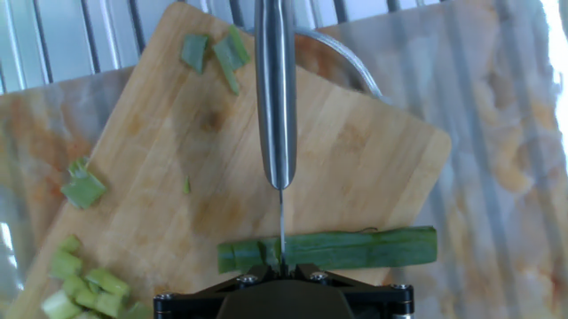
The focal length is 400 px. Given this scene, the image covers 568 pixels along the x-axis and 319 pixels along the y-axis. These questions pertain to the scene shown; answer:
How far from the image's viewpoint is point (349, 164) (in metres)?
0.29

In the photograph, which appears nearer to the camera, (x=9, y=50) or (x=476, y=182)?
(x=476, y=182)

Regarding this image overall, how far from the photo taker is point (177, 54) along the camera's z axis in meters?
0.30

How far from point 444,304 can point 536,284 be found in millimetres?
71

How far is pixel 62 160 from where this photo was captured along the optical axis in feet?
1.05

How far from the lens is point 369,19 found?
0.31 m

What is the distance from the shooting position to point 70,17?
0.32 metres

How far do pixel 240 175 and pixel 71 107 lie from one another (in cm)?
15.0

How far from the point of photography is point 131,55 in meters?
0.32

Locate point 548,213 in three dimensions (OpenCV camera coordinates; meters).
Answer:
(0.197, 0.037, 0.303)

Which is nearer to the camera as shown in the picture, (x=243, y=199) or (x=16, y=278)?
(x=243, y=199)

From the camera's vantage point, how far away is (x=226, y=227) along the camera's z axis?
0.30m

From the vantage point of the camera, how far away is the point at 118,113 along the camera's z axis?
0.994ft

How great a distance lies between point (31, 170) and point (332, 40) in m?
0.26

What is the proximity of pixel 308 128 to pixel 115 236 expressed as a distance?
165 millimetres

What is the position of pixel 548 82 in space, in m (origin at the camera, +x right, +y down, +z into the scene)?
(0.198, -0.062, 0.304)

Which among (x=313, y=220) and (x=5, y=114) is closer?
(x=313, y=220)

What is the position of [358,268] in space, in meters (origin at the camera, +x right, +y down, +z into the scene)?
(0.051, 0.075, 0.291)

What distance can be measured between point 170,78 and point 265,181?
0.344 ft

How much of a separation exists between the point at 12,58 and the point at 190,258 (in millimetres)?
220

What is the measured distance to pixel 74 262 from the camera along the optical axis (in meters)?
0.30
